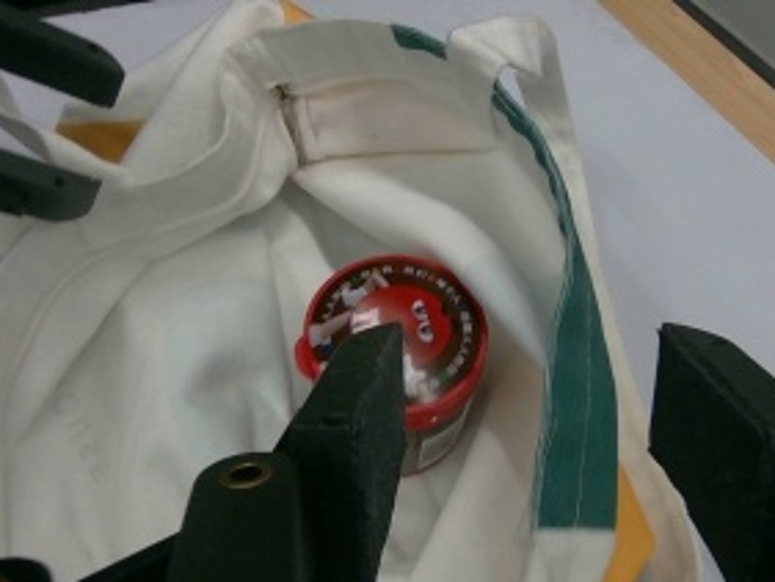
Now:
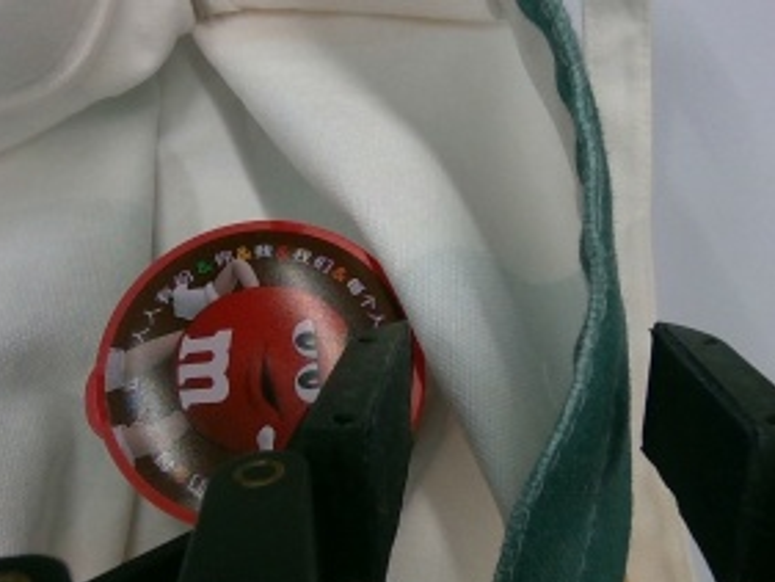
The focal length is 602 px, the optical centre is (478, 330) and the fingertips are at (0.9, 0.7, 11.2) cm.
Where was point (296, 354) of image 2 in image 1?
[414, 317]
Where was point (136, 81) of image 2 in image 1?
[262, 204]
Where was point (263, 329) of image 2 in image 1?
[395, 306]
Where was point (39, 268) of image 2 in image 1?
[225, 313]
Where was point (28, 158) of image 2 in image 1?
[190, 256]
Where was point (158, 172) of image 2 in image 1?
[271, 263]
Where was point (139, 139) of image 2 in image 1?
[258, 243]
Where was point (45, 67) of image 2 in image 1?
[229, 192]
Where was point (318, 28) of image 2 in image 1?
[377, 163]
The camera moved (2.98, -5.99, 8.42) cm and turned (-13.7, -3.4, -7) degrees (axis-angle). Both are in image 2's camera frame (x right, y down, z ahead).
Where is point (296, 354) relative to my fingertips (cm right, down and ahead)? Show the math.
In image 1: (414, 317)
Lens distortion: small
Without the rotation = (414, 317) rotated by (13.7, 3.4, 7) degrees = (460, 164)
Disparity in y = 164 - 354 = -190 px
Pixels from centre = 164 - 330 = -166 px
Depth = (focal length · move down - pixels from centre · move ahead) / disparity = (602 · (-5.99) - (-166) · 8.42) / (-190) = (-3605.98 - (-1397.72)) / (-190) = -2208.26 / (-190) = 11.6 cm
Right of the camera = (x - centre x) · depth / focal length = (296 - 478) · 11.6 / 602 = -3.5 cm
Down from the camera = (y - centre y) · depth / focal length = (354 - 330) · 11.6 / 602 = 0.5 cm
From the fingertips = (right, down, depth) - fingertips = (-3.5, 0.5, 11.6) - (0.9, 0.7, 11.2) = (-4.4, -0.2, 0.4) cm
Between the fingers? maybe
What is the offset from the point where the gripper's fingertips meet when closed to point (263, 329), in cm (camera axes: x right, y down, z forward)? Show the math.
In image 1: (395, 306)
Lens distortion: small
Without the rotation = (395, 306) rotated by (13.7, 3.4, 7) degrees = (441, 150)
Disparity in y = 150 - 329 = -179 px
Pixels from centre = 150 - 330 = -180 px
Depth = (focal length · move down - pixels from centre · move ahead) / disparity = (602 · (-5.99) - (-180) · 8.42) / (-179) = (-3605.98 - (-1515.6)) / (-179) = -2090.38 / (-179) = 11.7 cm
Right of the camera = (x - centre x) · depth / focal length = (263 - 478) · 11.7 / 602 = -4.2 cm
Down from the camera = (y - centre y) · depth / focal length = (329 - 330) · 11.7 / 602 = 0.0 cm
From the fingertips = (right, down, depth) - fingertips = (-4.2, 0.0, 11.7) - (0.9, 0.7, 11.2) = (-5.1, -0.7, 0.5) cm
Between the fingers? no
